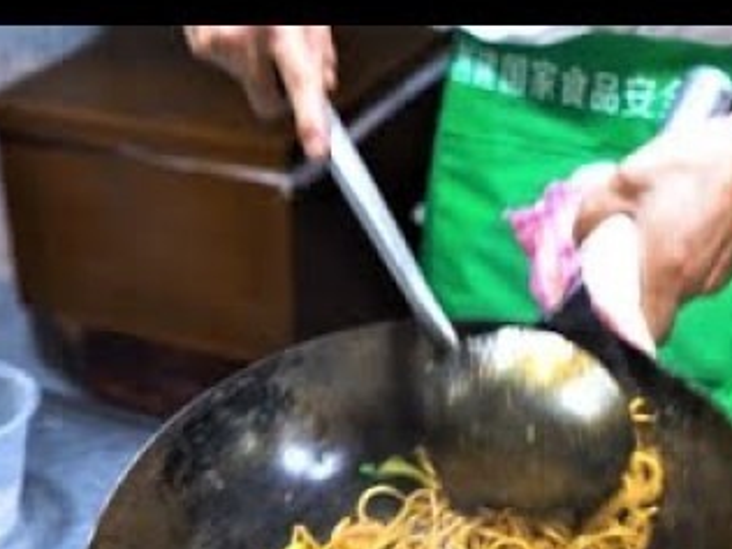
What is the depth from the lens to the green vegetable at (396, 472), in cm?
111.1
